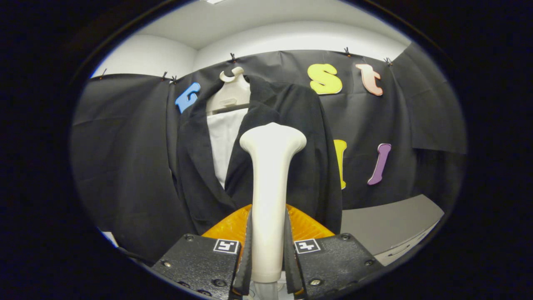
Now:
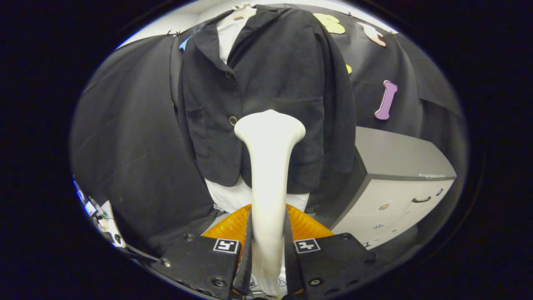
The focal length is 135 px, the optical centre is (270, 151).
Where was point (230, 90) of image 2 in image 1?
hidden
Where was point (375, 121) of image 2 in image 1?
[367, 187]
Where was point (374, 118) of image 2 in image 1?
[366, 186]
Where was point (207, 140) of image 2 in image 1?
hidden
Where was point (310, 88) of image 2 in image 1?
hidden
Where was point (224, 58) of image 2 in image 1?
[220, 177]
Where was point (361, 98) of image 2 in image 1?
[355, 171]
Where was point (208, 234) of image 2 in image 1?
on the gripper
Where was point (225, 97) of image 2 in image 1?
hidden
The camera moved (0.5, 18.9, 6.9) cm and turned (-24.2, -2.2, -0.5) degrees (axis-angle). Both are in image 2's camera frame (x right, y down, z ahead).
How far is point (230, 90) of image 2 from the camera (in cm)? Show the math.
In image 1: hidden, so can't triangulate
Depth: about 24.4 cm
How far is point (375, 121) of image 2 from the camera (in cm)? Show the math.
In image 1: (367, 187)
Lens distortion: too large to triangulate
Depth: about 57.1 cm
